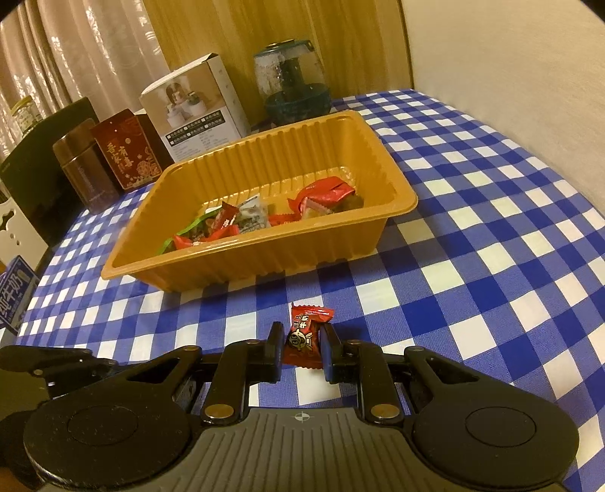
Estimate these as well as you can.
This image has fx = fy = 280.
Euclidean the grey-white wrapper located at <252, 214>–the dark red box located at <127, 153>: 37 centimeters
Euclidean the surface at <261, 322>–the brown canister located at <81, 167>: 52 centimeters
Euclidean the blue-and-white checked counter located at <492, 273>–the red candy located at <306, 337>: 16 centimeters
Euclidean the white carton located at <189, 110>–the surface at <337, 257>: 36 centimeters
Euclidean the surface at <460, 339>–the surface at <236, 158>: 32 centimeters
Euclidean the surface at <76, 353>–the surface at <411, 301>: 25 centimeters
